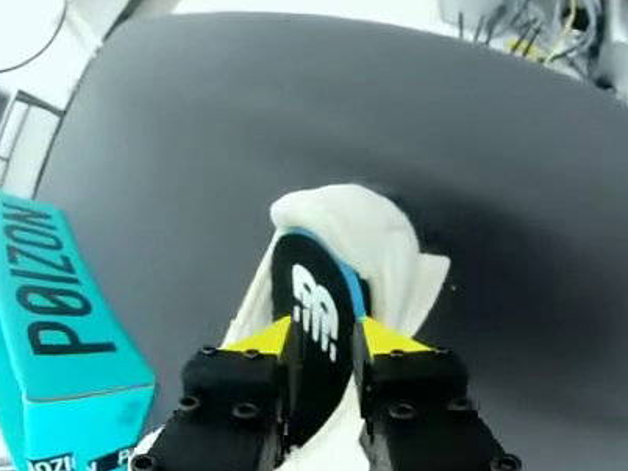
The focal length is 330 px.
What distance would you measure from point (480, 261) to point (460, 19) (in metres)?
0.88

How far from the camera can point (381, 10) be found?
1.10m

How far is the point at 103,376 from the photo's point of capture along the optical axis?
25.8 centimetres

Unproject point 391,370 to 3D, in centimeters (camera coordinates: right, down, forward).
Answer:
(2.1, 3.8, 8.6)

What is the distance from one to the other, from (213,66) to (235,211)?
0.617 feet

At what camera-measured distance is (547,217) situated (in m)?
0.18

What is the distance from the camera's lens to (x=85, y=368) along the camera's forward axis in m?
0.25

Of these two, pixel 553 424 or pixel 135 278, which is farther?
pixel 135 278

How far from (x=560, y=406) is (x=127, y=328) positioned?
1.389 feet

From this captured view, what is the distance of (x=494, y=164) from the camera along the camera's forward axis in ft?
0.66

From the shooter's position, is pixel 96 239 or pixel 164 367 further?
pixel 96 239

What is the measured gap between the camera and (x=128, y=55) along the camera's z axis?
1.489ft

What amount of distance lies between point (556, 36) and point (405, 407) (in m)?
1.08

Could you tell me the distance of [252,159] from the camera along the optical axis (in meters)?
0.29

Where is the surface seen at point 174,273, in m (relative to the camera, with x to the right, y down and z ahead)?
(-0.140, 0.041, 0.310)

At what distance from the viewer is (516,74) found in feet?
0.65

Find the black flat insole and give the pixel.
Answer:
(310, 281)

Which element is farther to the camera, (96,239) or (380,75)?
(96,239)
